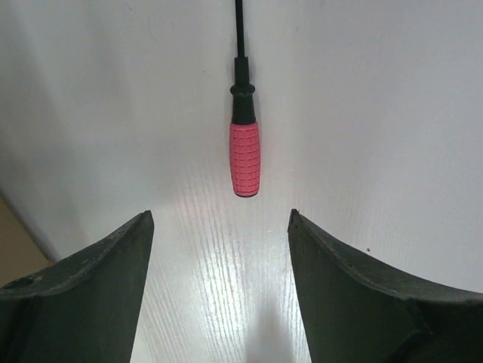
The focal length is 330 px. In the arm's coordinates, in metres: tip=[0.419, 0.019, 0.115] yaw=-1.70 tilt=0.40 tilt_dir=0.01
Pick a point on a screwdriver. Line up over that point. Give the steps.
Screwdriver: pixel (244, 128)
Spot straight below the gripper: (228, 146)
Gap right in the image ≈ 0.010 m
Gap up in the image ≈ 0.014 m
Image right, in the arm's axes = (cos(yaw), sin(yaw)) = (cos(-1.70), sin(-1.70)) = (-0.129, -0.992)
Image up, in the arm's axes = (-sin(yaw), cos(yaw)) = (0.992, -0.129)
Move = gap right × image right + gap up × image up = 0.010 × (-0.129, -0.992) + 0.014 × (0.992, -0.129) = (0.013, -0.012) m
New position = tip + move = (0.419, 0.019) + (0.013, -0.012) = (0.432, 0.007) m
Length of the move = √(0.013² + (-0.012)²) = 0.018 m
Lined up before the move (within 0.02 m)? 0.018 < 0.02, so yes
